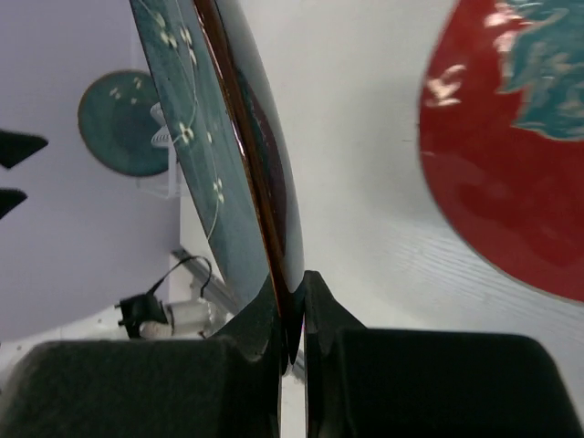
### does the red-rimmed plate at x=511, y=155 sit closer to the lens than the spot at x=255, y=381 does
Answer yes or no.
No.

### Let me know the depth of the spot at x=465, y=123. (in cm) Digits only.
23.3

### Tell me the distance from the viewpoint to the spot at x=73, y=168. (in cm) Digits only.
81.2

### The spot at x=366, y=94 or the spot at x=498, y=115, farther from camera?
spot at x=366, y=94

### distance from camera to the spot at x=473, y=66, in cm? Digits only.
22.7

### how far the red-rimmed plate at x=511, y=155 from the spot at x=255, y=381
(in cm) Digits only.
22.4

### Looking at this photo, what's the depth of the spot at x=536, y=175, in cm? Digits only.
20.5

